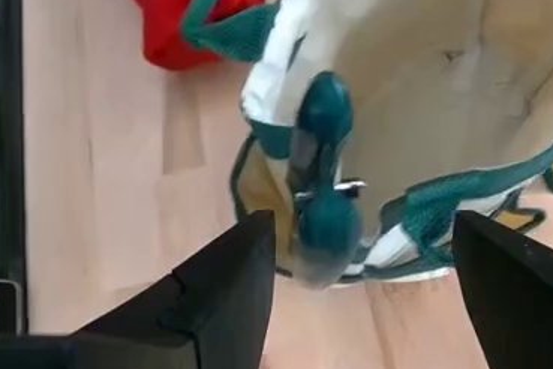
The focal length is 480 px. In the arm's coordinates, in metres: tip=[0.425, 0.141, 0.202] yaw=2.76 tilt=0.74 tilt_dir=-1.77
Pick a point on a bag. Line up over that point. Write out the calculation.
Bag: at (465, 75)
Spot straight below the gripper: (389, 267)
Error right in the picture ≈ 0.051 m
Error up in the picture ≈ 0.140 m
Picture right, in the arm's axes = (cos(yaw), sin(yaw)) = (cos(2.76), sin(2.76)) = (-0.928, 0.372)
Picture up, in the arm's axes = (-sin(yaw), cos(yaw)) = (-0.372, -0.928)
Move = error right · picture right + error up · picture up = 0.051 · (-0.928, 0.372) + 0.140 · (-0.372, -0.928) = (-0.099, -0.111) m
Target = tip + move = (0.425, 0.141) + (-0.099, -0.111) = (0.326, 0.030) m
Length of the move = √((-0.099)² + (-0.111)²) = 0.149 m
Already lined up (within 0.02 m)? 0.149 ≥ 0.02, so no
